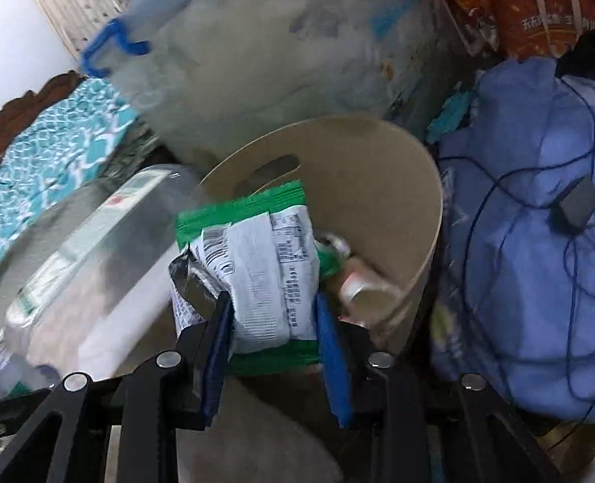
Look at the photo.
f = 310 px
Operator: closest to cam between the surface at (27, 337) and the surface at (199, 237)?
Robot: The surface at (199, 237)
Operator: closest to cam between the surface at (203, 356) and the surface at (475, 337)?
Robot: The surface at (203, 356)
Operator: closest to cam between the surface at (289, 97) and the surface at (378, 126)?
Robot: The surface at (378, 126)
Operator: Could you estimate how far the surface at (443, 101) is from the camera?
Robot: About 0.518 m
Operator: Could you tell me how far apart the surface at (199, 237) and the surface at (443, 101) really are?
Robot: About 0.572 m
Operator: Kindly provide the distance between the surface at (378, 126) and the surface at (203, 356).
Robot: About 0.210 m
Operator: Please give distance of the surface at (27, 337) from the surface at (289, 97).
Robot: About 0.367 m
